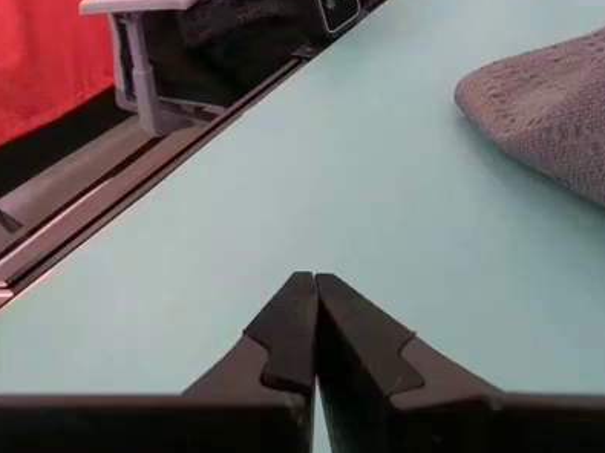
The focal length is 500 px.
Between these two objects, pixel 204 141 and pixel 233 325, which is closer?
pixel 233 325

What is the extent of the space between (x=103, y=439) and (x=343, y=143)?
0.300m

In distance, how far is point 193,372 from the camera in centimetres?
21.5

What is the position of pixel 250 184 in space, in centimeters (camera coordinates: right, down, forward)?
(-3.3, -2.7, 31.1)

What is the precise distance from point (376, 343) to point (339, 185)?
0.220m

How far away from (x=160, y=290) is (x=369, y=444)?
207 millimetres

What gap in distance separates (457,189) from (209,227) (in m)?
0.138

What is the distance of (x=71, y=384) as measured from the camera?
223 mm

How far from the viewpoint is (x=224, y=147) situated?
353mm

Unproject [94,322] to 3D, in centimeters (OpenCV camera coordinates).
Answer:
(-10.8, 5.0, 25.0)

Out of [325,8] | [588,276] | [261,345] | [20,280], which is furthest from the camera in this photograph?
[325,8]

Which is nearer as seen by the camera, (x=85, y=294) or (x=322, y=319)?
(x=322, y=319)

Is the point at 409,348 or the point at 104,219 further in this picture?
the point at 104,219

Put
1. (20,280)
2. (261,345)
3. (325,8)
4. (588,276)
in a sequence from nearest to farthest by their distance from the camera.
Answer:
(261,345)
(588,276)
(20,280)
(325,8)

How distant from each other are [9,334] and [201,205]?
128mm

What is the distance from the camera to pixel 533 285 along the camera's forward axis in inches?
8.34

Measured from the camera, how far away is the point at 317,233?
26.5 centimetres

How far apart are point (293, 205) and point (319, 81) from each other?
15.1 centimetres

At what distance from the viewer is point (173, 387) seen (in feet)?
0.691

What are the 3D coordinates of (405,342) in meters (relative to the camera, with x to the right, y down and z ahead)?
(0.015, 0.017, 0.074)

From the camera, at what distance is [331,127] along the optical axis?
0.339 m

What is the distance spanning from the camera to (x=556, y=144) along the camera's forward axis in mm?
229

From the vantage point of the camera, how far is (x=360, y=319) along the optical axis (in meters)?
0.082
